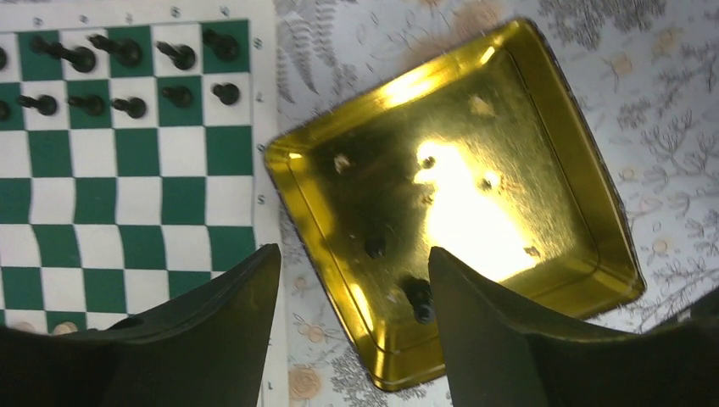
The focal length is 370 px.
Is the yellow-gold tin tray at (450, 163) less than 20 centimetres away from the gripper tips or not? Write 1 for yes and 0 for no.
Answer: 1
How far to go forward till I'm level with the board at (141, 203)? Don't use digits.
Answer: ten centimetres
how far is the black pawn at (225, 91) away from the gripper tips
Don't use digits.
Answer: eighteen centimetres
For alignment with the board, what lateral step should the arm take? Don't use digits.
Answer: left by seventeen centimetres
